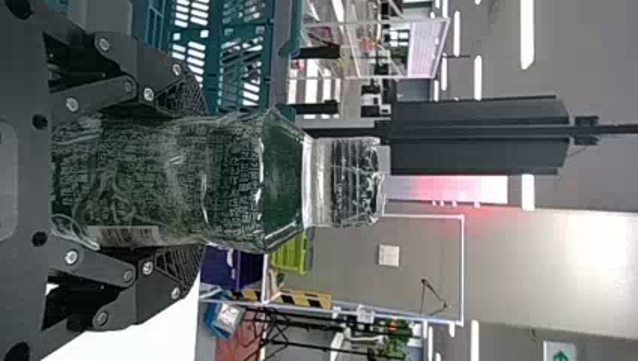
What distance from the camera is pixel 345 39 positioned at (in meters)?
1.97

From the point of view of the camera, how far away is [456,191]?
2.04m

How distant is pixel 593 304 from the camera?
179.1cm

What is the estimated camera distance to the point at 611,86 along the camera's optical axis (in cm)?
240.7

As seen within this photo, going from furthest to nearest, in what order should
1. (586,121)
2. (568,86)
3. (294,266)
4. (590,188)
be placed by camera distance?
(568,86), (590,188), (294,266), (586,121)

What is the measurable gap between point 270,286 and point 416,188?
3.573ft

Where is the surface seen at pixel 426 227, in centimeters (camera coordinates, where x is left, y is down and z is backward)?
(-64.4, 30.6, -204.8)

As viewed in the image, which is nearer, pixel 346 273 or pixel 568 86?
pixel 346 273

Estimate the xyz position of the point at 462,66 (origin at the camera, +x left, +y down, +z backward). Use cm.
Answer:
(-257.7, -208.5, -603.7)

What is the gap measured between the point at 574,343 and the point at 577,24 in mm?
2747

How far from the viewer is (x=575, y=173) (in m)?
2.67

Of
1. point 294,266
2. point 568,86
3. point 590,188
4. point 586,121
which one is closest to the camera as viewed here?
point 586,121

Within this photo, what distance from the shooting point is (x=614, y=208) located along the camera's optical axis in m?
2.21

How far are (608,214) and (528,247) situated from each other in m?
0.46

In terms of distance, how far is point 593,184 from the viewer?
2.44 m

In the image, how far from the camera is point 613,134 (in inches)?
47.58

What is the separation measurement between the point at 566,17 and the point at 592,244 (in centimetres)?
249.2

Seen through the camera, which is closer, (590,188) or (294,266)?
(294,266)

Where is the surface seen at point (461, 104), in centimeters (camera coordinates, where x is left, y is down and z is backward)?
(-60.1, -32.7, -142.5)

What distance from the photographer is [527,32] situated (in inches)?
148.96

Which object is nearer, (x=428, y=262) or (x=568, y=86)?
(x=428, y=262)

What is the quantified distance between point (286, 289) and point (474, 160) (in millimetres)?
1425

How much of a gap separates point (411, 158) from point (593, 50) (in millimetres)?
2399
